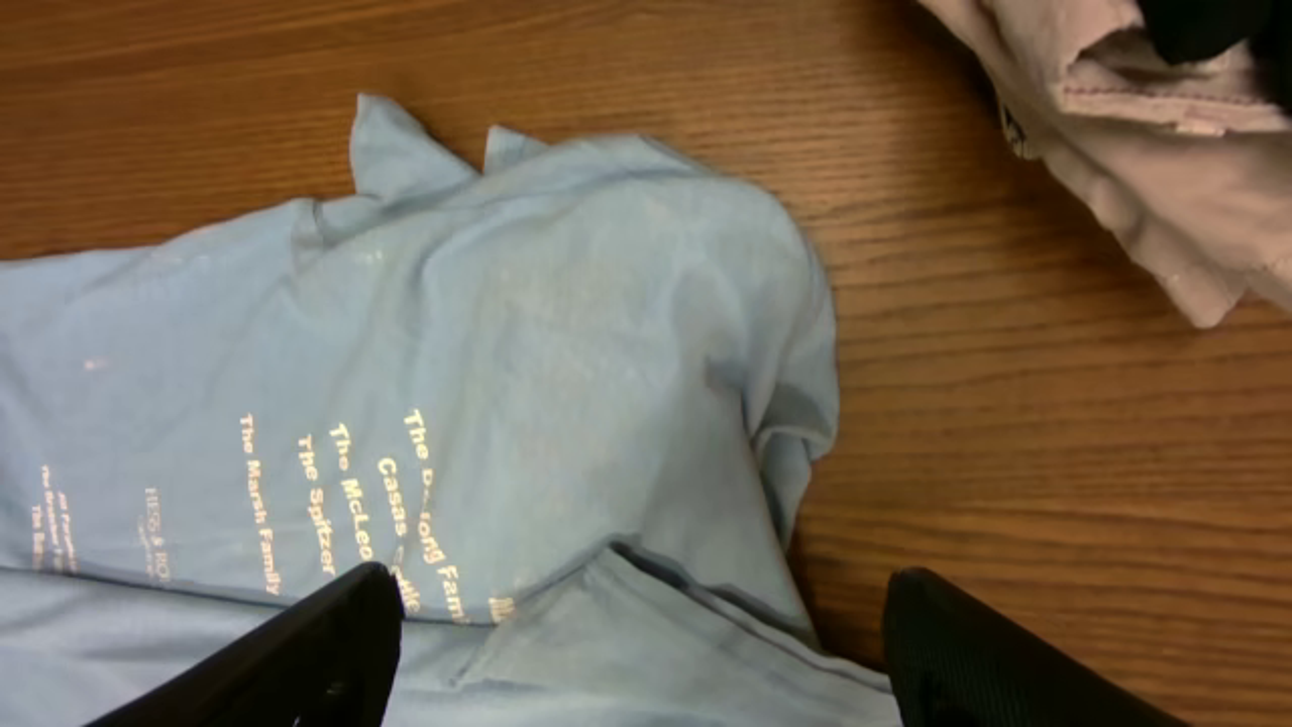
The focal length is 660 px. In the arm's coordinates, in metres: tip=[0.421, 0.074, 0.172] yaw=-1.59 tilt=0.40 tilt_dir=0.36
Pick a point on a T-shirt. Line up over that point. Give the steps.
T-shirt: at (469, 376)
Where the gripper would land: (710, 422)
Gap right in the picture ≈ -0.106 m
Gap up in the picture ≈ 0.017 m
Picture right, in the arm's axes = (cos(yaw), sin(yaw)) = (cos(-1.59), sin(-1.59)) = (-0.019, -1.000)
Picture up, in the arm's axes = (-sin(yaw), cos(yaw)) = (1.000, -0.019)
Move = gap right · picture right + gap up · picture up = -0.106 · (-0.019, -1.000) + 0.017 · (1.000, -0.019) = (0.019, 0.106) m
Target = tip + move = (0.421, 0.074) + (0.019, 0.106) = (0.440, 0.180) m
Distance to move = √(0.019² + 0.106²) = 0.108 m
Lined up before the move (within 0.02 m)? 0.108 ≥ 0.02, so no
